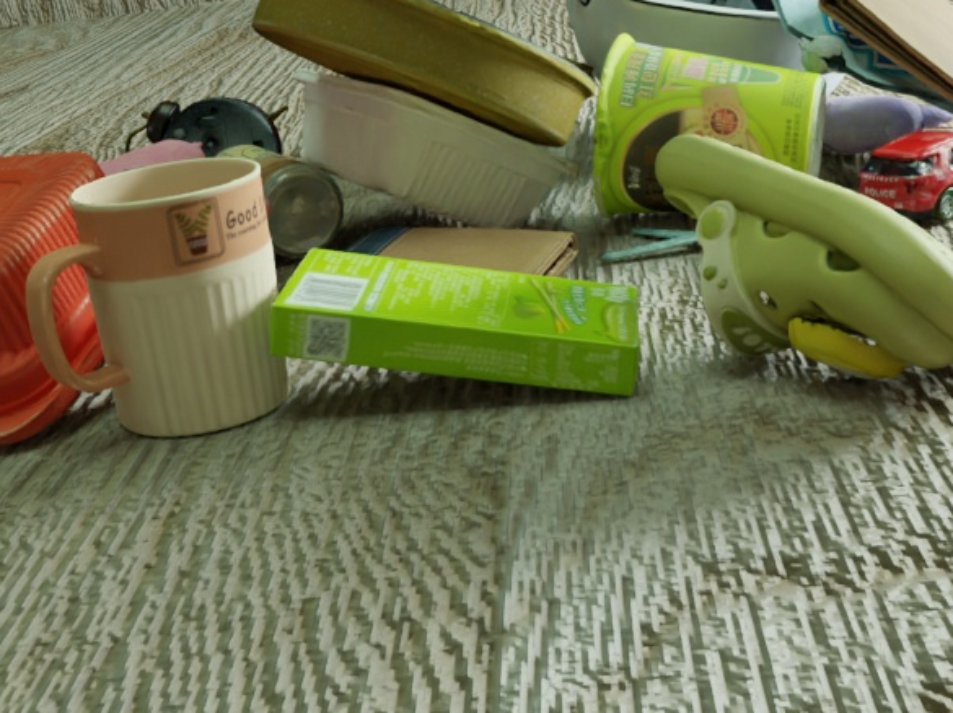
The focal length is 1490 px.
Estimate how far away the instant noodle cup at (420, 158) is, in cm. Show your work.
Edge pixels: (300, 83), (572, 170)
True size ≈ 17.6 cm
Apparent size = √((572 - 300)² + (170 - 83)²) = 286 px
Distance = focal length × true size / apparent size = 1490 × 17.6 / 286 = 91.7 cm
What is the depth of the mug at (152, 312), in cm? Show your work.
Edge pixels: (156, 164), (156, 437)
True size ≈ 11.9 cm
Apparent size = 437 - 164 = 273 px
Distance = focal length × true size / apparent size = 1490 × 11.9 / 273 = 64.9 cm
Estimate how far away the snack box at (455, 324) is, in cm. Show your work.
Edge pixels: (275, 299), (642, 343)
True size ≈ 16.4 cm
Apparent size = √((642 - 275)² + (343 - 299)²) = 370 px
Distance = focal length × true size / apparent size = 1490 × 16.4 / 370 = 66.0 cm
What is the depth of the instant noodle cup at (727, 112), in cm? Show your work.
Edge pixels: (594, 124), (822, 124)
True size ≈ 13.4 cm
Apparent size = 822 - 594 = 228 px
Distance = focal length × true size / apparent size = 1490 × 13.4 / 228 = 87.6 cm
